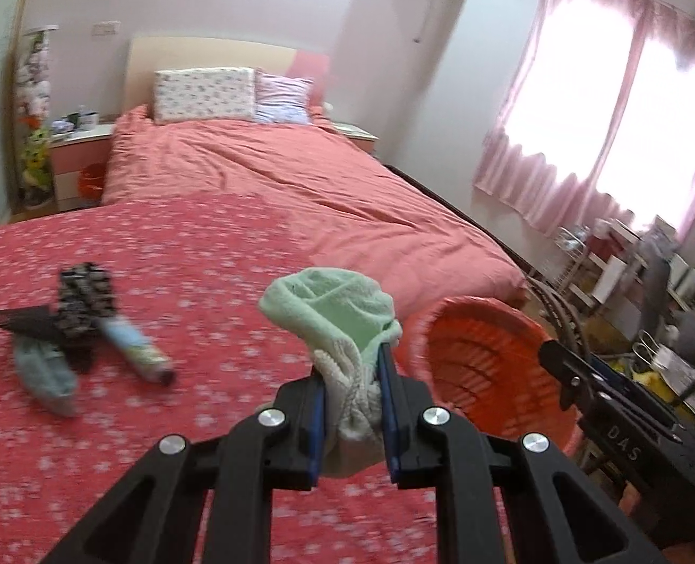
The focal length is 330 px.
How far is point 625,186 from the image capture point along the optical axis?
4.947 feet

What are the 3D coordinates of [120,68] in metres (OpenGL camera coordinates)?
(-1.410, 1.305, -1.315)

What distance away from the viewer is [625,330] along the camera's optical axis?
1.387 metres

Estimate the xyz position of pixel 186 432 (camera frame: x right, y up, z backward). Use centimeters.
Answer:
(-11.9, -11.0, -20.1)

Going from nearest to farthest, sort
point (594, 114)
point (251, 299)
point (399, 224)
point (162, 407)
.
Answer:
point (162, 407)
point (251, 299)
point (399, 224)
point (594, 114)

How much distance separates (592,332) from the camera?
1.484 meters

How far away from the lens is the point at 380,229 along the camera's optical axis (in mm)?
1116

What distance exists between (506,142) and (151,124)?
245.2 centimetres

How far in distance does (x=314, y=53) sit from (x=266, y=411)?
2626 millimetres

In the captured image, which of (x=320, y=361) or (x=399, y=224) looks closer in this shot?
(x=320, y=361)

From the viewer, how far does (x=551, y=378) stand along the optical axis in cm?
40.3

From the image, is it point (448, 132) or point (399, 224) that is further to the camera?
point (448, 132)

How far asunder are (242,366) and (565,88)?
2.643 m

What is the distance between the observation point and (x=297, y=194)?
116.0 cm

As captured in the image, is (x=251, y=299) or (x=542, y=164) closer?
(x=251, y=299)

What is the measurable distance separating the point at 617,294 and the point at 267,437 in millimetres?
2057

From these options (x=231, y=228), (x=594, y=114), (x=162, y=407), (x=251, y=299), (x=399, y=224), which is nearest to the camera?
(x=162, y=407)

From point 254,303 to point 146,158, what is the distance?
1181 mm

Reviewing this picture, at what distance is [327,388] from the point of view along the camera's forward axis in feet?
0.319

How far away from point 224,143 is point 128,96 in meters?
0.860

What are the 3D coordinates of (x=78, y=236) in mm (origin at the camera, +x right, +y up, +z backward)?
(-352, 57, -316)

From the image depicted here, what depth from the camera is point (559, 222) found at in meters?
1.927

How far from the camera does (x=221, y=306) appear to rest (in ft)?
1.020
